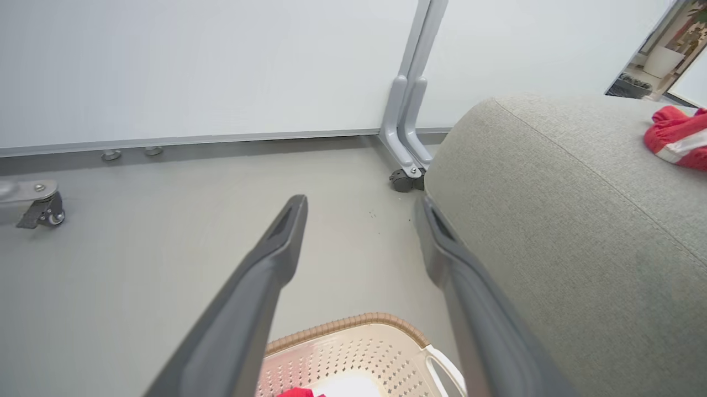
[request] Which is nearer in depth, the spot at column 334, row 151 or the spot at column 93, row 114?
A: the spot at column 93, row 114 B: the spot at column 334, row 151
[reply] A
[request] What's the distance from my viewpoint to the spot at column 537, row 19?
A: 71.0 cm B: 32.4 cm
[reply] A
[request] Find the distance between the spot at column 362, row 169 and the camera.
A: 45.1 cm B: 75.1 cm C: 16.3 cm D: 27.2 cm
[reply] B
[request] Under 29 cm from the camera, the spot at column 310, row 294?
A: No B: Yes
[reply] A
